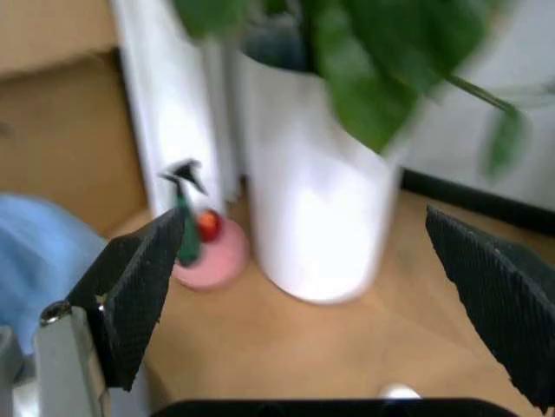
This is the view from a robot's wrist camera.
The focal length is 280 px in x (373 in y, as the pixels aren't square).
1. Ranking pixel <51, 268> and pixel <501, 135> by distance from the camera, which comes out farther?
pixel <501, 135>
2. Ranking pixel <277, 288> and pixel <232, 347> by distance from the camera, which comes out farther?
pixel <277, 288>
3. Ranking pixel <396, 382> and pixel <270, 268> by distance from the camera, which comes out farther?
pixel <270, 268>
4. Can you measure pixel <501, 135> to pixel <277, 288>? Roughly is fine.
20 inches
